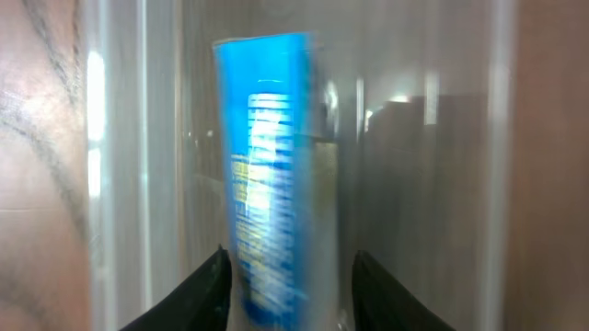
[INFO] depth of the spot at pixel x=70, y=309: 17 cm
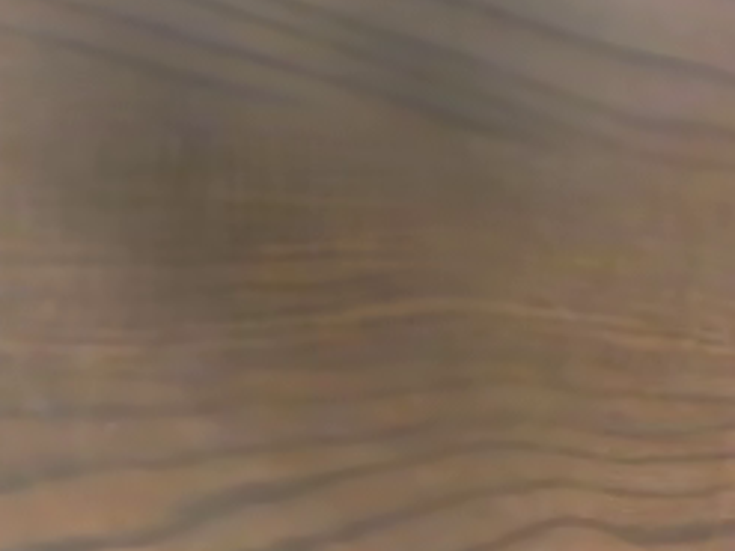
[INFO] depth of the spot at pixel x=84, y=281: 32 cm
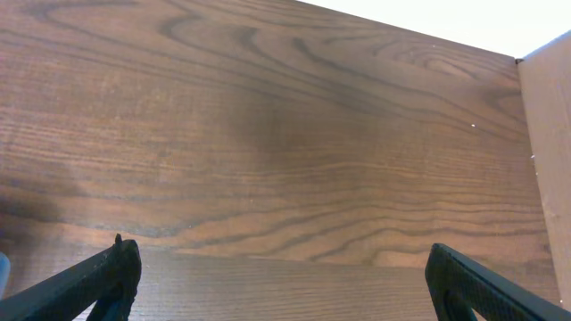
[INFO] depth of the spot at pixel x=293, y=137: 36 cm
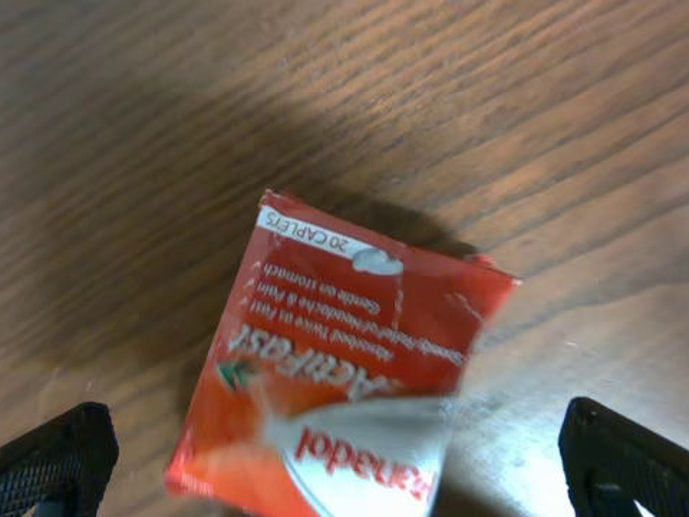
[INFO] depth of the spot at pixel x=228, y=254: 15 cm
